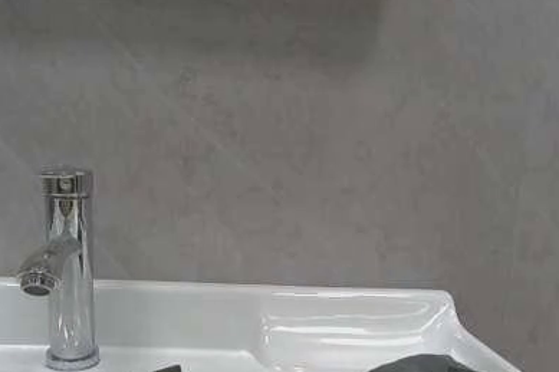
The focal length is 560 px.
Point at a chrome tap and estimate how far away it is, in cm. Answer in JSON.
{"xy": [56, 272], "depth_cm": 43.6}
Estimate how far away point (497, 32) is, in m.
0.62
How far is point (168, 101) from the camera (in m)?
0.58
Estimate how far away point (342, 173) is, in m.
0.62
